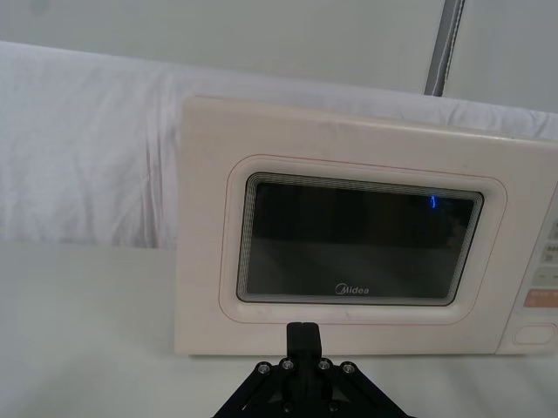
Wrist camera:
Find the depth of the spot at column 86, row 308. -> about 0.416 m
Find the depth of the spot at column 487, row 185. -> about 0.320 m
Find the depth of the spot at column 129, row 242. -> about 0.652 m
Find the depth of the spot at column 151, row 330. -> about 0.390 m
Find the depth of the spot at column 49, row 158. -> about 0.592 m
Find the depth of the spot at column 304, row 85. -> about 0.613 m
